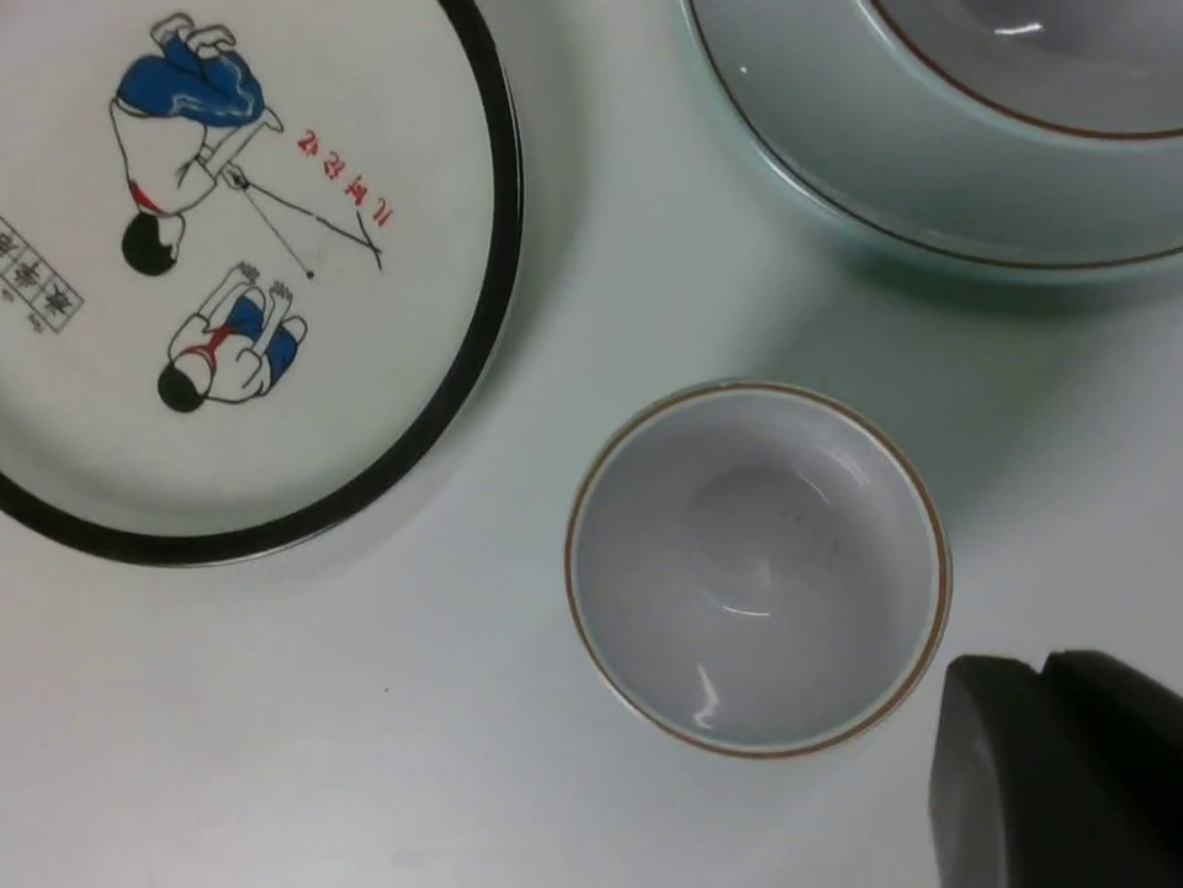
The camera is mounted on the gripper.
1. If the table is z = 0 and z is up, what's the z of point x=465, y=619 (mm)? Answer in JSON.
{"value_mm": 0}
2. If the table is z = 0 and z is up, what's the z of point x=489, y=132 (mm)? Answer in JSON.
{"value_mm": 21}
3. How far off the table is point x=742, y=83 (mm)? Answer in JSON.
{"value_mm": 18}
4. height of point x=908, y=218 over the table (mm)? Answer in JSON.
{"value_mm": 17}
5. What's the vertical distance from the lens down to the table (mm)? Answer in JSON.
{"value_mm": 287}
